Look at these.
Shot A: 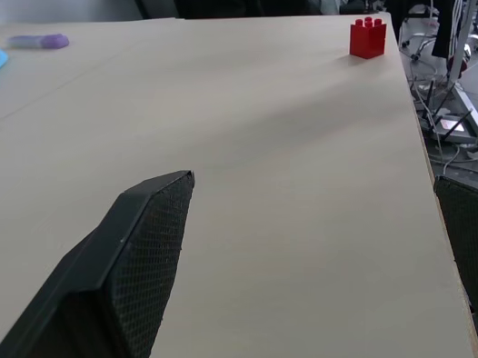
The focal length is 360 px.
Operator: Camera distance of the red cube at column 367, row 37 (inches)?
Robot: Around 16.9 inches
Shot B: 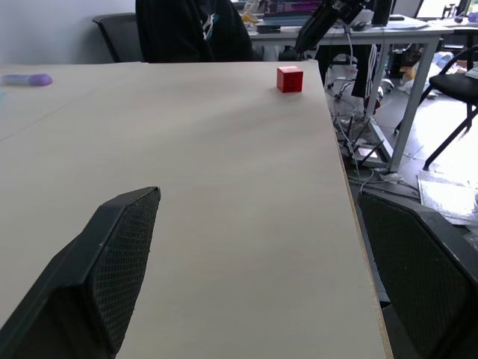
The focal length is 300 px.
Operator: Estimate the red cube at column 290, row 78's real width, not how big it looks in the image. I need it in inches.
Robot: Around 1.6 inches
